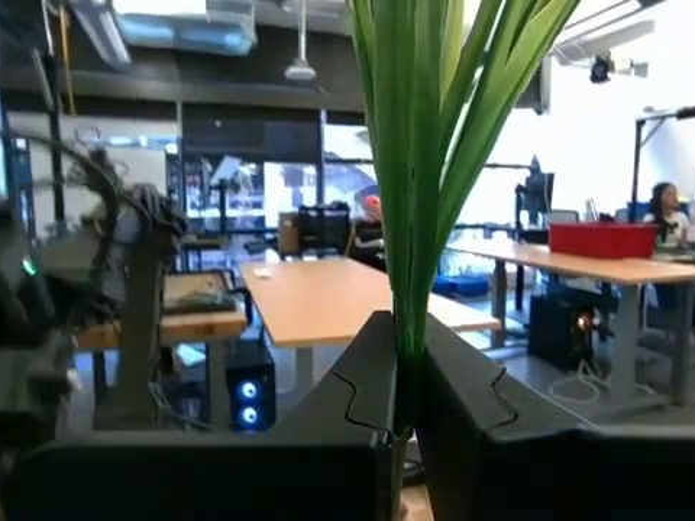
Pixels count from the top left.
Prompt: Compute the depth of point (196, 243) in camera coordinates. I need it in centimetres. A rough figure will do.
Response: about 276 centimetres

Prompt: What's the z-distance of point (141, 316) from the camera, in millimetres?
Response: about 566 millimetres

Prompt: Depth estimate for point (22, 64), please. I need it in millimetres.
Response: about 3989 millimetres

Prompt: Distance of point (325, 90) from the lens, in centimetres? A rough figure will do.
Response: about 485 centimetres

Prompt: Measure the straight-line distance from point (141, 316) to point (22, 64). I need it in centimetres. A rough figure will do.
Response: about 456 centimetres

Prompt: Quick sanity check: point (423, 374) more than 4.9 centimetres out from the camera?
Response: yes

